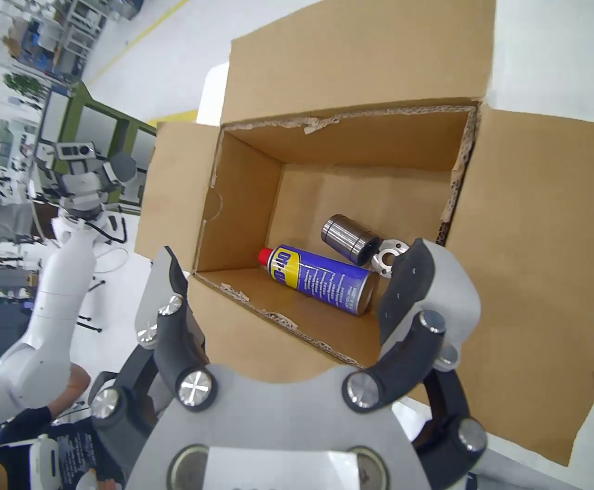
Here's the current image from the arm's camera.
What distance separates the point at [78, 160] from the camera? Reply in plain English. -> The point at [78, 160] sits 40 cm from the camera.
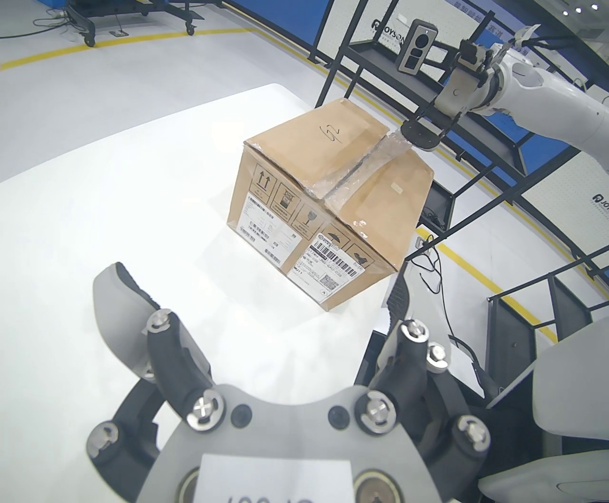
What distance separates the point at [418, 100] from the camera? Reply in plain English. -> The point at [418, 100] sits 74 cm from the camera.
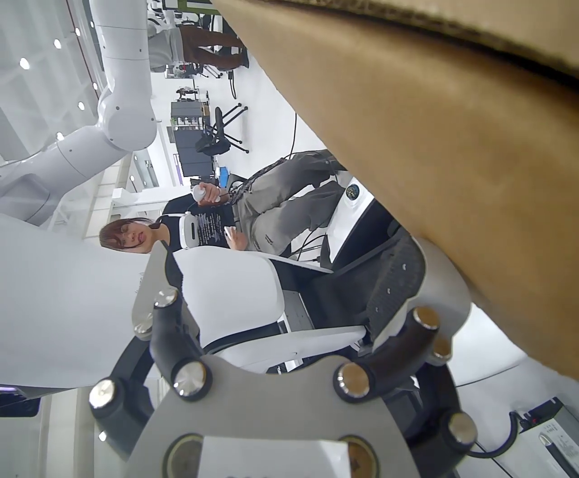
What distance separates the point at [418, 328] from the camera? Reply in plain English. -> The point at [418, 328] sits 7 cm from the camera.
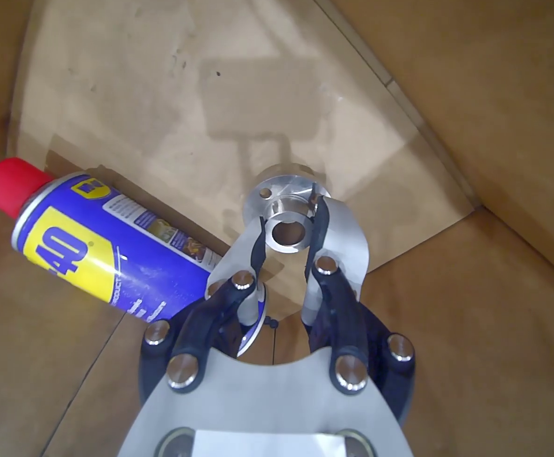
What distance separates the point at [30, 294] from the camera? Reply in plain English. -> The point at [30, 294] sits 13 cm from the camera.
